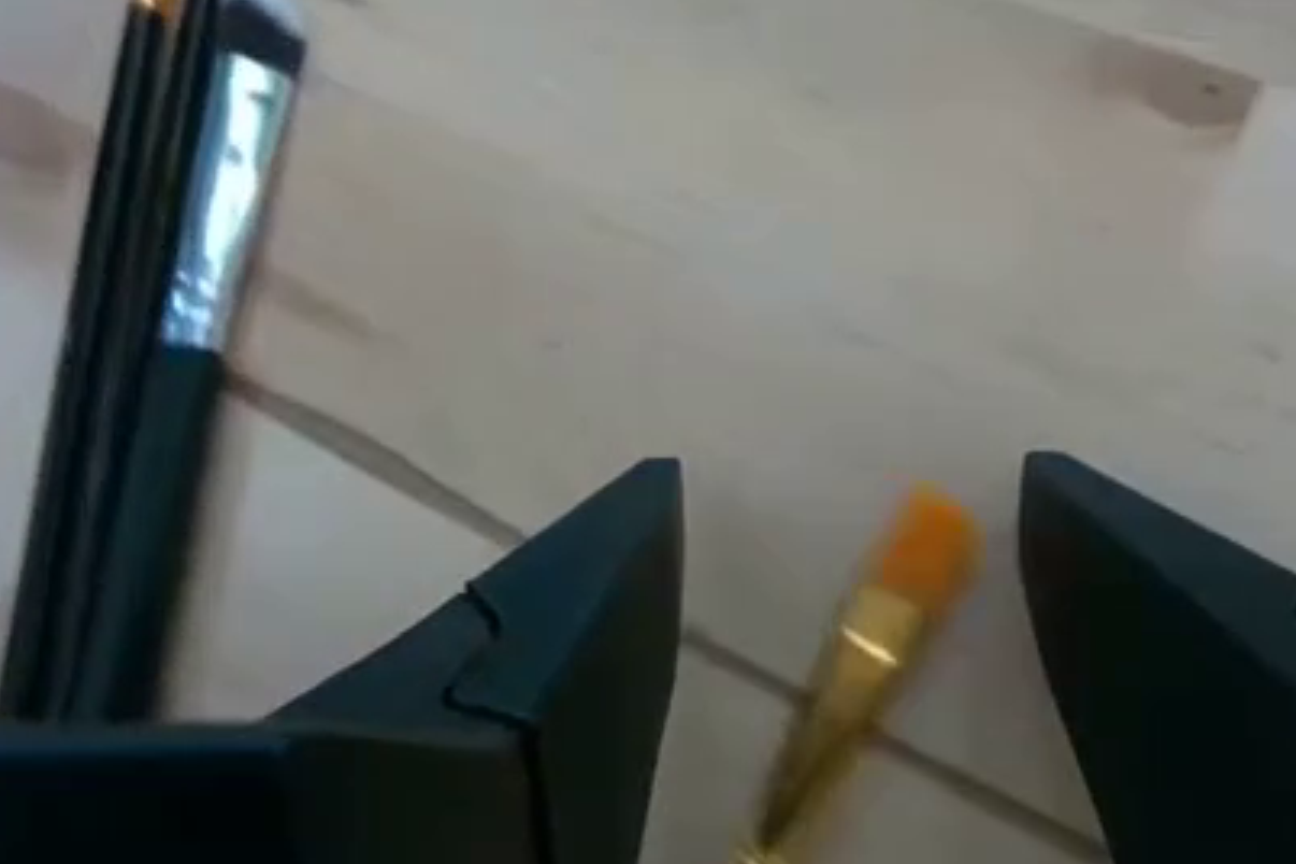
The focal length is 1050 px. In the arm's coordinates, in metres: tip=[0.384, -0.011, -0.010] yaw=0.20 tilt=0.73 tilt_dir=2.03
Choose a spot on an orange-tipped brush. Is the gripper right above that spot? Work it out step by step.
Orange-tipped brush: at (920, 578)
Where the gripper would land: (879, 514)
Error right in the image ≈ 0.004 m
Error up in the image ≈ -0.007 m
Image right, in the arm's axes = (cos(yaw), sin(yaw)) = (cos(0.20), sin(0.20)) = (0.980, 0.199)
Image up, in the arm's axes = (-sin(yaw), cos(yaw)) = (-0.199, 0.980)
Move = error right × image right + error up × image up = 0.004 × (0.980, 0.199) + (-0.007) × (-0.199, 0.980) = (0.005, -0.006) m
Target = tip + move = (0.384, -0.011) + (0.005, -0.006) = (0.389, -0.017) m
Length of the move = √(0.005² + (-0.006)²) = 0.008 m
Lined up (within 0.02 m)? 0.008 < 0.02, so yes
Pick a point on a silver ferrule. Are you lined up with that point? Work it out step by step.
Silver ferrule: at (253, 91)
Where the gripper would land: (879, 514)
Error right in the image ≈ -0.083 m
Error up in the image ≈ 0.059 m
Image right, in the arm's axes = (cos(yaw), sin(yaw)) = (cos(0.20), sin(0.20)) = (0.980, 0.199)
Image up, in the arm's axes = (-sin(yaw), cos(yaw)) = (-0.199, 0.980)
Move = error right × image right + error up × image up = -0.083 × (0.980, 0.199) + 0.059 × (-0.199, 0.980) = (-0.093, 0.041) m
Target = tip + move = (0.384, -0.011) + (-0.093, 0.041) = (0.291, 0.030) m
Length of the move = √((-0.093)² + 0.041²) = 0.102 m
Lined up (within 0.02 m)? 0.102 ≥ 0.02, so no
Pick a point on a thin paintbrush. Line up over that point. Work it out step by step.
Thin paintbrush: at (130, 101)
Where the gripper would land: (879, 514)
Error right in the image ≈ -0.102 m
Error up in the image ≈ 0.059 m
Image right, in the arm's axes = (cos(yaw), sin(yaw)) = (cos(0.20), sin(0.20)) = (0.980, 0.199)
Image up, in the arm's axes = (-sin(yaw), cos(yaw)) = (-0.199, 0.980)
Move = error right × image right + error up × image up = -0.102 × (0.980, 0.199) + 0.059 × (-0.199, 0.980) = (-0.112, 0.038) m
Target = tip + move = (0.384, -0.011) + (-0.112, 0.038) = (0.272, 0.027) m
Length of the move = √((-0.112)² + 0.038²) = 0.118 m
Lined up already (within 0.02 m)? 0.118 ≥ 0.02, so no
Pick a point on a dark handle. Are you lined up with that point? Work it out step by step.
Dark handle: at (140, 581)
Where the gripper would land: (879, 514)
Error right in the image ≈ -0.085 m
Error up in the image ≈ -0.006 m
Image right, in the arm's axes = (cos(yaw), sin(yaw)) = (cos(0.20), sin(0.20)) = (0.980, 0.199)
Image up, in the arm's axes = (-sin(yaw), cos(yaw)) = (-0.199, 0.980)
Move = error right × image right + error up × image up = -0.085 × (0.980, 0.199) + (-0.006) × (-0.199, 0.980) = (-0.082, -0.023) m
Target = tip + move = (0.384, -0.011) + (-0.082, -0.023) = (0.302, -0.034) m
Length of the move = √((-0.082)² + (-0.023)²) = 0.085 m
Lined up (within 0.02 m)? 0.085 ≥ 0.02, so no
